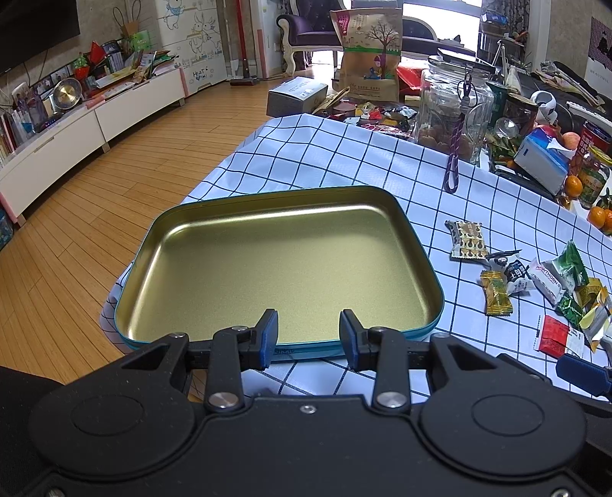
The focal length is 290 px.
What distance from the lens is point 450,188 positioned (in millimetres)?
365

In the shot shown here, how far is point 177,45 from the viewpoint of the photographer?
160.9 centimetres

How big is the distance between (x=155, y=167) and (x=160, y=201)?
0.320 m

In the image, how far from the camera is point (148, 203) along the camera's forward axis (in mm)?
939

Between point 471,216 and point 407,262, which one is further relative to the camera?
point 471,216

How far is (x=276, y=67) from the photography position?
213.2 centimetres

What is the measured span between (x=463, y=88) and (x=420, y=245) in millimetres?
246

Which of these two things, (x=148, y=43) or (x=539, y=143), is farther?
(x=148, y=43)

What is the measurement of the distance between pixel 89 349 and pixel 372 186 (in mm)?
746

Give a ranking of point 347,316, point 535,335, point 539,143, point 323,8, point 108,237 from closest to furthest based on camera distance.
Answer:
point 347,316 → point 535,335 → point 539,143 → point 108,237 → point 323,8

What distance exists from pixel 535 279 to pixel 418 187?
0.679 feet

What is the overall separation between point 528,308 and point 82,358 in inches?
35.20

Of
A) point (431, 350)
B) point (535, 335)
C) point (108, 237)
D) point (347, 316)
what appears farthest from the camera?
point (108, 237)

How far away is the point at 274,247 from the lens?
0.330 meters

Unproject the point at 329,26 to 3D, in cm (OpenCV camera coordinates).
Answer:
(18.2, -200.8, 200.2)

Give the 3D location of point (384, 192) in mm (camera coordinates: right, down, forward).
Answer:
(96, -72, 346)

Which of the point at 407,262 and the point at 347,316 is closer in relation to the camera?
the point at 347,316

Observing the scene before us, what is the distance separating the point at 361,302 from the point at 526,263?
236 millimetres

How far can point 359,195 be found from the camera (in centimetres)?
36.4

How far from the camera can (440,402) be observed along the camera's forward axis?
0.055 m

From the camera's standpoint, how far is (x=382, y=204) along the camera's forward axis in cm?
35.9

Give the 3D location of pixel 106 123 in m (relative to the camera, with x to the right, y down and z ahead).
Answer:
(-1.221, -0.759, 1.283)

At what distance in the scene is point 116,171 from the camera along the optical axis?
116.1cm
